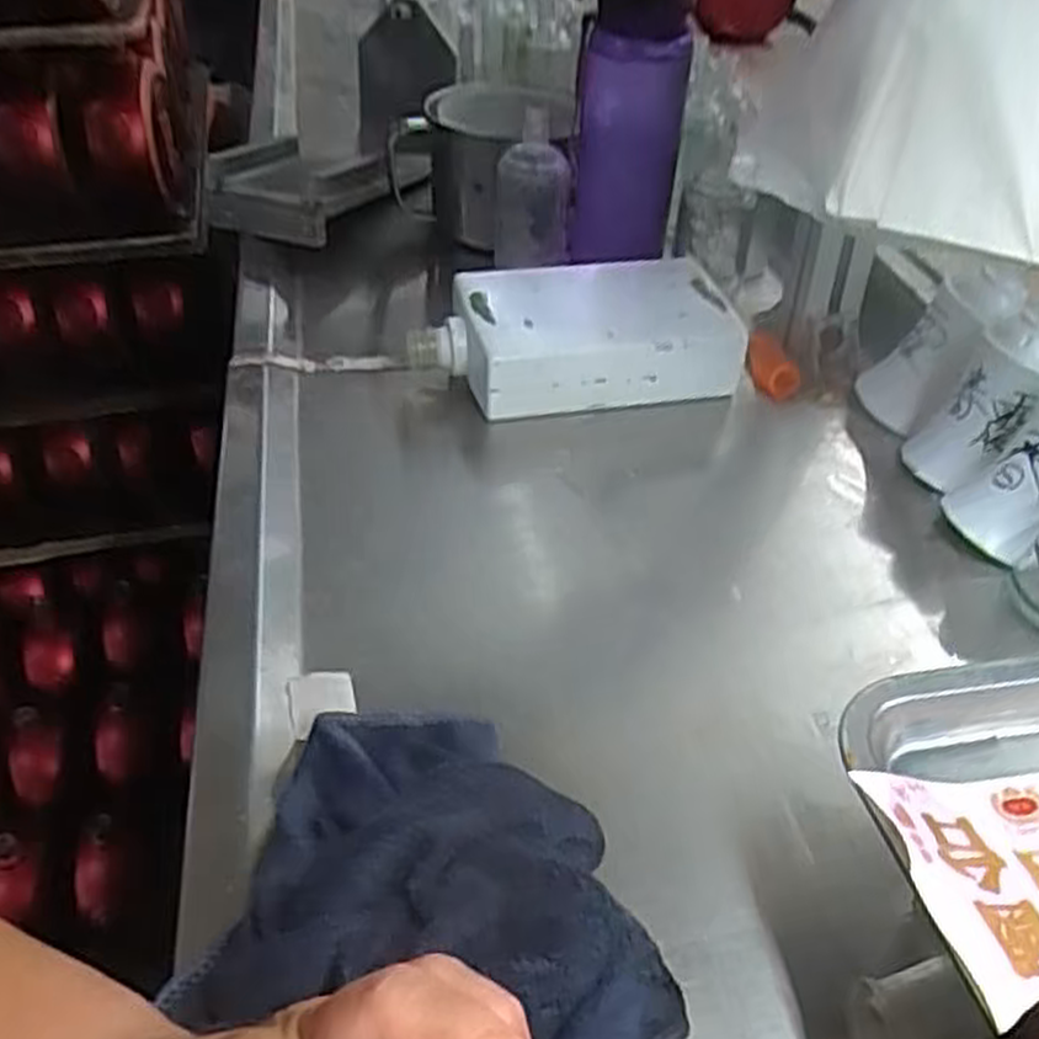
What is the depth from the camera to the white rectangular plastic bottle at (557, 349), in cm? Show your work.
Edge pixels: (406, 353), (749, 332)
Real size across the view ≈ 22.8 cm
Size in pixels = sqrt((749 - 406)^2 + (353 - 332)^2) = 344 px
Focal length ≈ 970 px
Depth = focal length * real size / size in pixels = 970 * 22.8 / 344 = 64.3 cm
